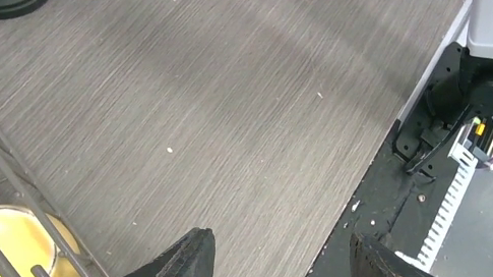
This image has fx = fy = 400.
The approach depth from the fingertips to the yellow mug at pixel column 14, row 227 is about 0.043 metres.
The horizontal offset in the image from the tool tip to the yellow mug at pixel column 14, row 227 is 0.149 metres to the left.
